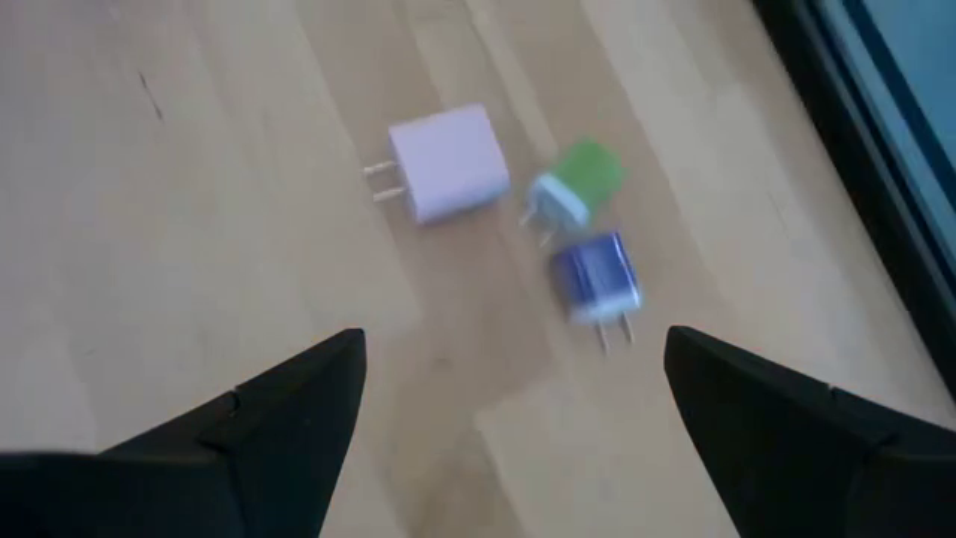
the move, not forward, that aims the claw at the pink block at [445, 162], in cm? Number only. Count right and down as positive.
[-2.4, -2.4]
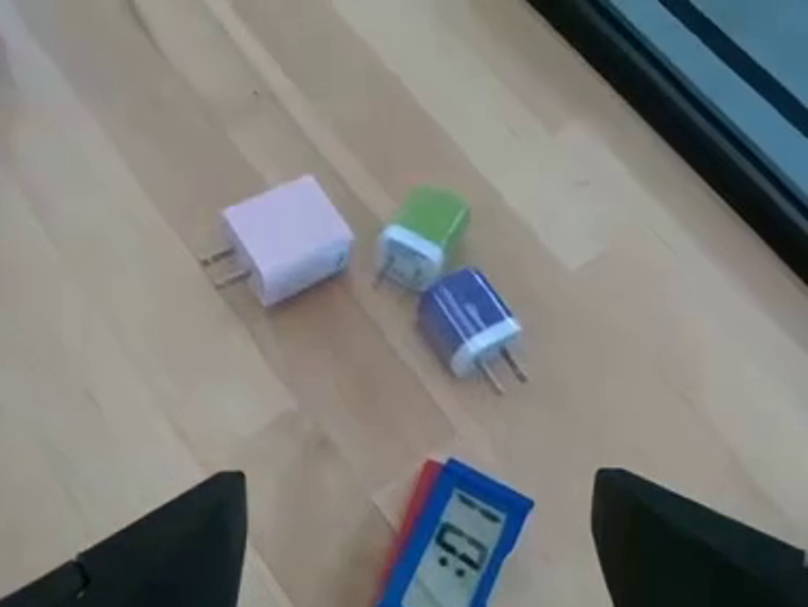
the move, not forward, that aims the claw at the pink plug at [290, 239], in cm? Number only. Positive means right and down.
[-4.1, -1.0]
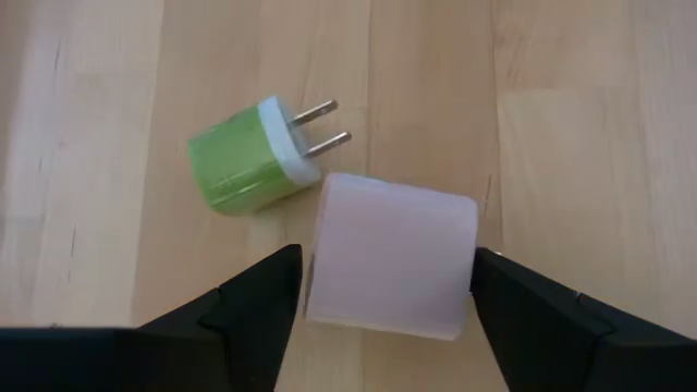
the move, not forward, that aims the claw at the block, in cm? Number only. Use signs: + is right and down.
[0.1, -0.8]
